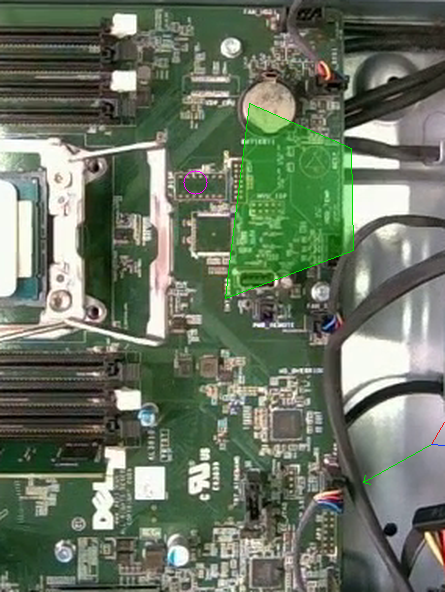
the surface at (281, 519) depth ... 10.0in
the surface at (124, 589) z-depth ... 9.8in
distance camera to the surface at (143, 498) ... 9.8in
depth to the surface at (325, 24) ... 9.2in
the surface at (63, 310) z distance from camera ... 9.1in
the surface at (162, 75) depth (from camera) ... 9.1in
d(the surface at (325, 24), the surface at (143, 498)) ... 7.8in
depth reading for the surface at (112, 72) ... 8.6in
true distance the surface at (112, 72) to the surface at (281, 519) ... 7.2in
